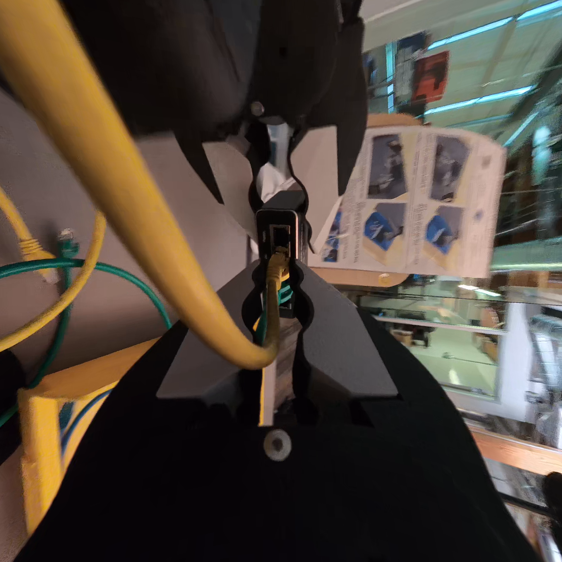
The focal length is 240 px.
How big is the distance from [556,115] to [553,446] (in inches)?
148.56

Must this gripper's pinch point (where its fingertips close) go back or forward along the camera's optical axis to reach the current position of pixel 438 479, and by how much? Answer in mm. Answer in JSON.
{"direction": "back", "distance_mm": 108}

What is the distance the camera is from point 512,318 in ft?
10.195

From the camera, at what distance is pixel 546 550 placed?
2604mm

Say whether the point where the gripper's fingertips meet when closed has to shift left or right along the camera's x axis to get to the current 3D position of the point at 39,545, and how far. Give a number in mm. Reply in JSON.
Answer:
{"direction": "left", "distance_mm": 40}

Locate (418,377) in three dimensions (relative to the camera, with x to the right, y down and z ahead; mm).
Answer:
(40, 28, 69)

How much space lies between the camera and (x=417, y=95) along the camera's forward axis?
325.8 centimetres

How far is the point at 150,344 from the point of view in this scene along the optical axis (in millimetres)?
320

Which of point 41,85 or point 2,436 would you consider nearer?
point 41,85

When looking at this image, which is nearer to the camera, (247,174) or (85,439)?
(85,439)

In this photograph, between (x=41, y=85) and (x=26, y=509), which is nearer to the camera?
(x=41, y=85)

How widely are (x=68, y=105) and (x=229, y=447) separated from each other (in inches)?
2.53

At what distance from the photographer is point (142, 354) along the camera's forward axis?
0.286 m

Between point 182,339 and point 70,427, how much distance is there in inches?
11.18

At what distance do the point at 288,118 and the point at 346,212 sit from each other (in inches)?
15.85

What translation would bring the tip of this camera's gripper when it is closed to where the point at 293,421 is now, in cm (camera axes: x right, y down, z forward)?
(12.9, 145.5, 226.5)

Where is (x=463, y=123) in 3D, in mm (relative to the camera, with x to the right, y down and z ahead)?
(3702, -3197, 4783)

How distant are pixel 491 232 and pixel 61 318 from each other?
2.524ft

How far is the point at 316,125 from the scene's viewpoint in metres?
0.112

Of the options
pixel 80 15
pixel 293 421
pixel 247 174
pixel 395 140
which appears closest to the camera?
pixel 80 15

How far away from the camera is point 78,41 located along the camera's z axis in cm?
3.2

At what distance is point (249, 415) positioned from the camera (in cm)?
31.1

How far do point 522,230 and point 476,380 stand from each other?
2.560m

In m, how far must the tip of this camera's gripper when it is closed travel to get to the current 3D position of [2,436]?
0.286

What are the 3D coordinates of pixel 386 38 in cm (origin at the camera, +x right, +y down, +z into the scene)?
(116.8, -268.5, 261.1)

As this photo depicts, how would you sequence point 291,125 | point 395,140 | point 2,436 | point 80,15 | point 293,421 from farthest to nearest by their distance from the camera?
point 293,421, point 395,140, point 2,436, point 291,125, point 80,15

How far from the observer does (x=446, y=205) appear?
47.0 cm
